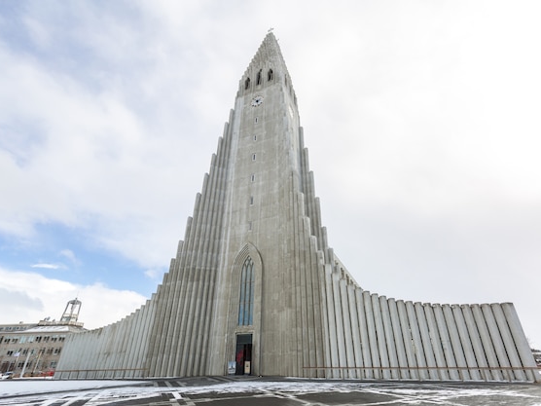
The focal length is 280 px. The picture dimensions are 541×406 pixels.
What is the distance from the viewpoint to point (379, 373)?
18.2 metres

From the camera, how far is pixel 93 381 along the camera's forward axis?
1932 centimetres

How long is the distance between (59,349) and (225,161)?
76.4 meters

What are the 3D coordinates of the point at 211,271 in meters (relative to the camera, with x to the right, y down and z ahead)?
(-5.93, 6.88, 28.43)

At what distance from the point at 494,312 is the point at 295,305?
13.6 meters

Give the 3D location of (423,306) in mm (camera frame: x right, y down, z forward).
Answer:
(10544, 7067, 18731)

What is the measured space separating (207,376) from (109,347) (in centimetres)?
1194

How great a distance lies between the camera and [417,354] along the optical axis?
57.9ft

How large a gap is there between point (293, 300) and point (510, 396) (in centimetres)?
1654

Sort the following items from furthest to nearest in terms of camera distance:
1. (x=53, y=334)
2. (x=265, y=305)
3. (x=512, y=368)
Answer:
(x=53, y=334) → (x=265, y=305) → (x=512, y=368)

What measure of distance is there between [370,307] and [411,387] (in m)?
9.53

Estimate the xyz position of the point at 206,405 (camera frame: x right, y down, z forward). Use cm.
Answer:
(-151, 481, 668)

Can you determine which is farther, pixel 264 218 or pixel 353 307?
pixel 264 218

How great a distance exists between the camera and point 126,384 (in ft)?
50.5

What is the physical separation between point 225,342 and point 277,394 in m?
17.8

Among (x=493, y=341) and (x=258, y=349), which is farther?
(x=258, y=349)

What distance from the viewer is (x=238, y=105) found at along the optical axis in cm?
4040

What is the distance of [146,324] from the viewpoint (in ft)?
88.8

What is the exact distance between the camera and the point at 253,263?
2747 centimetres

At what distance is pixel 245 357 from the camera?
23948 mm

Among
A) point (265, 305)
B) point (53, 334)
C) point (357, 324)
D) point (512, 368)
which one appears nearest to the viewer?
point (512, 368)

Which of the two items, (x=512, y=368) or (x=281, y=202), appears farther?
(x=281, y=202)

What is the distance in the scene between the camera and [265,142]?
34.4m
